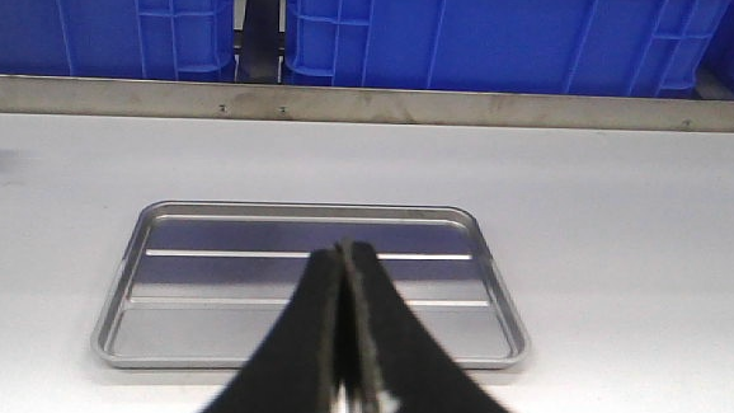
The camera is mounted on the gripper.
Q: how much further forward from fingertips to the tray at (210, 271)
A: 23.8 cm.
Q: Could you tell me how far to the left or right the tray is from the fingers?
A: 8.1 cm to the left.
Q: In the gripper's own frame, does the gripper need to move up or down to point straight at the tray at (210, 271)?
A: Down.
